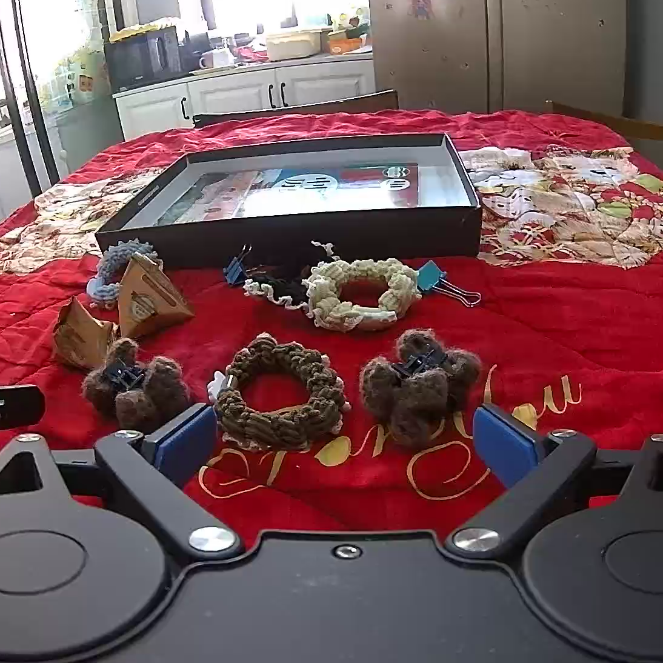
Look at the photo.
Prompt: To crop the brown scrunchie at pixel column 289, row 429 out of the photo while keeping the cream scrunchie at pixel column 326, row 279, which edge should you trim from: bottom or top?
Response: Bottom.

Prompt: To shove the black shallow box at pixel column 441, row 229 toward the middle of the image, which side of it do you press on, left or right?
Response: Right.

